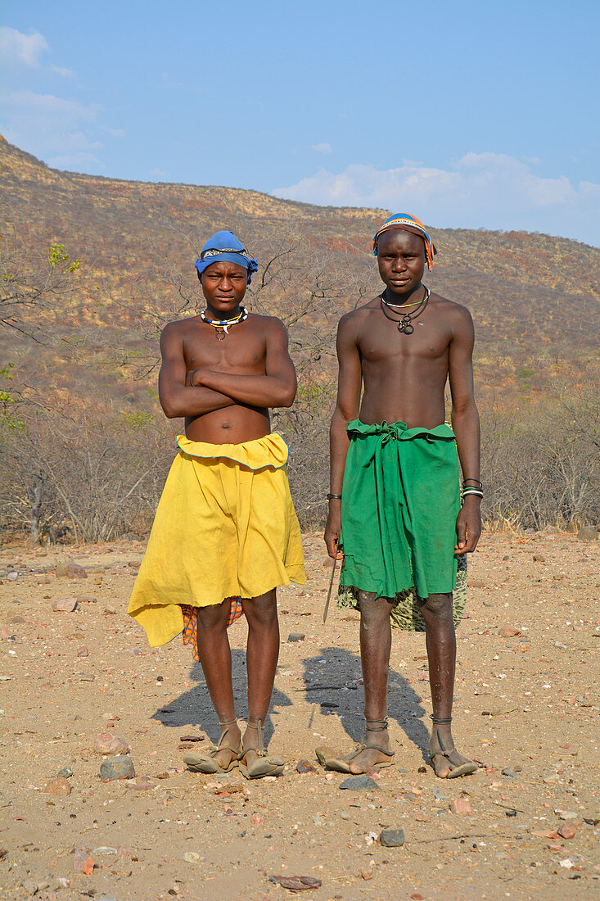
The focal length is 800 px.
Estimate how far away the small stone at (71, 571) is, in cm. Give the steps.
Endpoints: (56, 569), (87, 572)
True size ≈ 30.1 cm
Apparent size = √((87 - 56)² + (572 - 569)²) = 31 px
Depth = focal length × true size / apparent size = 800 × 30.1 / 31 = 776.8 cm
